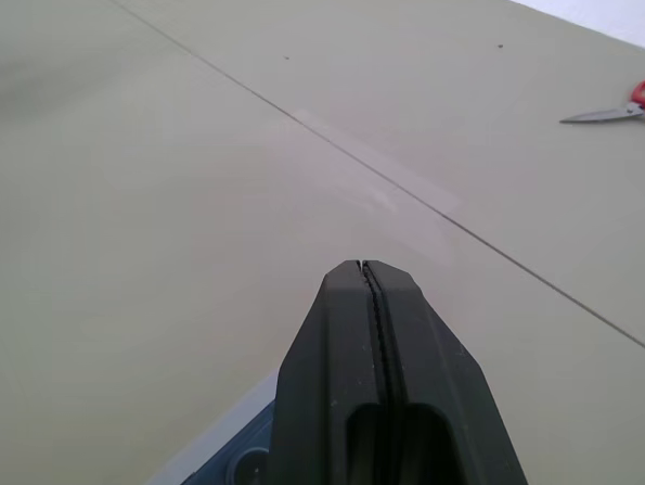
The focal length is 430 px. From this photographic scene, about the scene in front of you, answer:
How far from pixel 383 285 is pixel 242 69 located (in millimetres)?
326

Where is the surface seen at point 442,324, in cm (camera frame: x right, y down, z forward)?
(2.0, 1.4, 7.2)

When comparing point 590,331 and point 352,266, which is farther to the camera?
point 590,331

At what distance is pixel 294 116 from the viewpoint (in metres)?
0.318

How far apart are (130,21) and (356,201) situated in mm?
309

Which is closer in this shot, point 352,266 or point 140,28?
point 352,266

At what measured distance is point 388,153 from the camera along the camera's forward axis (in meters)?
0.294

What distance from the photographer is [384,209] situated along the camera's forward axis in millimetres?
260

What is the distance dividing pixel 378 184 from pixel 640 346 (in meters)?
0.162

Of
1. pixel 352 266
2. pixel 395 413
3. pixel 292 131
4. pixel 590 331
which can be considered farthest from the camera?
pixel 292 131

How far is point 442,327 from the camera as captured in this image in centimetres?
7.1

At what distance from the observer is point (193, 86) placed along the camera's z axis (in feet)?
1.109

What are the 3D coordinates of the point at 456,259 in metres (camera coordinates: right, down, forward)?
(0.074, 0.010, 0.236)

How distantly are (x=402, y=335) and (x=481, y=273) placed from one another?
179 millimetres

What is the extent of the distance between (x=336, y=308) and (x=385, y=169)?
22.3cm

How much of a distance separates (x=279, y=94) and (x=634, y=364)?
0.285m

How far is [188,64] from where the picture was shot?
1.176 ft

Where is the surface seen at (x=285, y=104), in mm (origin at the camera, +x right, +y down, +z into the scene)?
(-28, -105, 327)

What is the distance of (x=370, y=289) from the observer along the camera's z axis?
79 mm

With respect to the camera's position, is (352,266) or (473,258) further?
(473,258)

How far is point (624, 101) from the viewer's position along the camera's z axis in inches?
13.13

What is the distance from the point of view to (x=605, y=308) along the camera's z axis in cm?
21.8

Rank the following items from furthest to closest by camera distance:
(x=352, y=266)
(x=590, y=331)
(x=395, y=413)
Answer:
(x=590, y=331)
(x=352, y=266)
(x=395, y=413)
